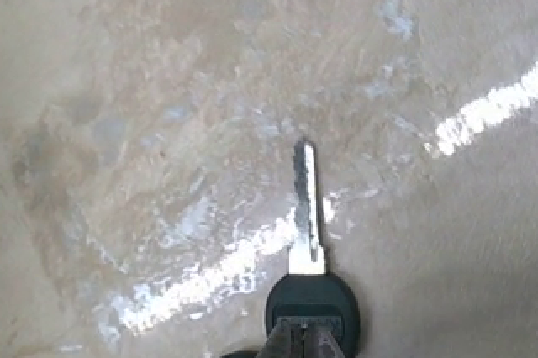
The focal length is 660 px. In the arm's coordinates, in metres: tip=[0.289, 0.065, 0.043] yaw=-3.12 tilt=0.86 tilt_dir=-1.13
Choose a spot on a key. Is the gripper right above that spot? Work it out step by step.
Key: pixel (310, 293)
Where the gripper would land: (355, 316)
Error right in the picture ≈ -0.011 m
Error up in the picture ≈ 0.006 m
Picture right, in the arm's axes = (cos(yaw), sin(yaw)) = (cos(-3.12), sin(-3.12)) = (-1.000, -0.022)
Picture up, in the arm's axes = (-sin(yaw), cos(yaw)) = (0.022, -1.000)
Move = error right * picture right + error up * picture up = -0.011 * (-1.000, -0.022) + 0.006 * (0.022, -1.000) = (0.011, -0.006) m
Target = tip + move = (0.289, 0.065) + (0.011, -0.006) = (0.300, 0.059) m
Length of the move = sqrt(0.011^2 + (-0.006)^2) = 0.013 m
Lined up (within 0.02 m)? 0.013 < 0.02, so yes
